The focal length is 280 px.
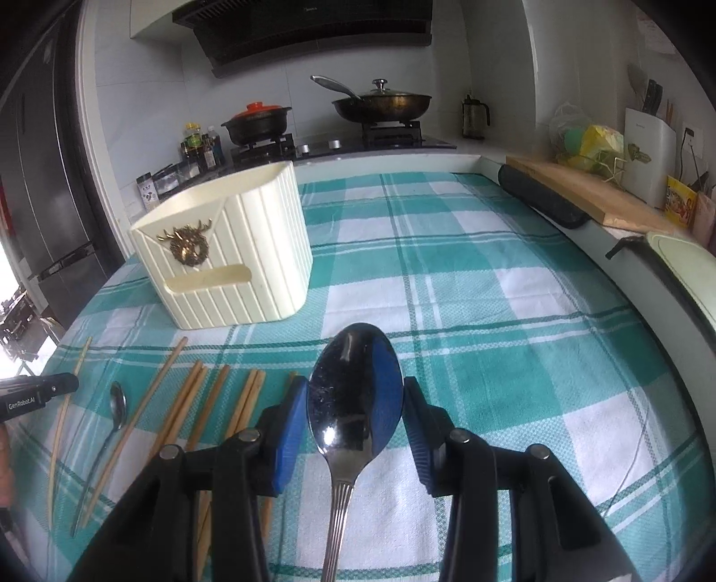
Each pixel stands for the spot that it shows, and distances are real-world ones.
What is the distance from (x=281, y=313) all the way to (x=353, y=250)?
0.445 feet

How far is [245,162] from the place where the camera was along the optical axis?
2.513 ft

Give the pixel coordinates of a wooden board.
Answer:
[591, 188]

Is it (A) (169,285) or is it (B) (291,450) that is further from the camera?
(A) (169,285)

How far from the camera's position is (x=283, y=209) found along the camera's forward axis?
213 mm

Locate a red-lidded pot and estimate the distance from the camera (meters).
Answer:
[257, 119], 0.681 meters

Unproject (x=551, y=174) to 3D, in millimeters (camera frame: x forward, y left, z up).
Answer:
(336, -339, 231)

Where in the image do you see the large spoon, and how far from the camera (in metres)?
(354, 394), 0.119 metres

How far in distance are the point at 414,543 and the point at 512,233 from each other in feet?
1.25

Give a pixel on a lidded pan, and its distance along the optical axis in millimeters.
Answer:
[381, 103], 616 millimeters

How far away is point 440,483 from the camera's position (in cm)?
6.4

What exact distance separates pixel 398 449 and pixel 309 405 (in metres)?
0.07

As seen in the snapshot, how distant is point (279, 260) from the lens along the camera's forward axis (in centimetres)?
22.5

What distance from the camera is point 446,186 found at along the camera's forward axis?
514 millimetres

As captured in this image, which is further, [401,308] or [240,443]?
[401,308]

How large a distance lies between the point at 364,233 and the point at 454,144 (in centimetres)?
60.3

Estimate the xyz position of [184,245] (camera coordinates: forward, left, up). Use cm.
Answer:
(19.5, 14.2, 5.4)

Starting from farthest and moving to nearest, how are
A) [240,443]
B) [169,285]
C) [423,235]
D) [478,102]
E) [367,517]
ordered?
[478,102]
[423,235]
[169,285]
[367,517]
[240,443]

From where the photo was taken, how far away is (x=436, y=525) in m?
0.11

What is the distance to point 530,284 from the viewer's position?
251mm

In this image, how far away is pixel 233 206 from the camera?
0.18 metres
